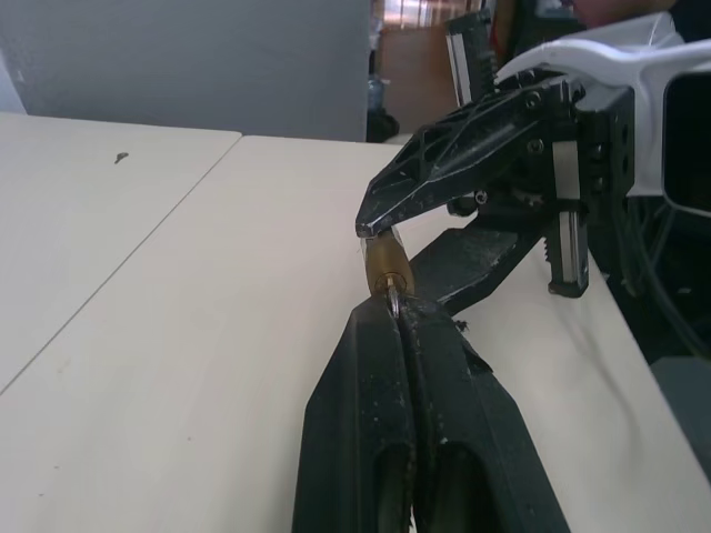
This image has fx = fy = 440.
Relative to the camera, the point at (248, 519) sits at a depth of 19.3 cm.
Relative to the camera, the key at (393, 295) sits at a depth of 9.6 cm.
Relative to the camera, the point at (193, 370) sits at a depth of 25.4 cm.
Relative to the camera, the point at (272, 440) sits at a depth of 22.2 cm.
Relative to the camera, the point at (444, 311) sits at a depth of 8.4 cm.
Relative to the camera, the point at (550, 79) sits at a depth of 13.6 cm.
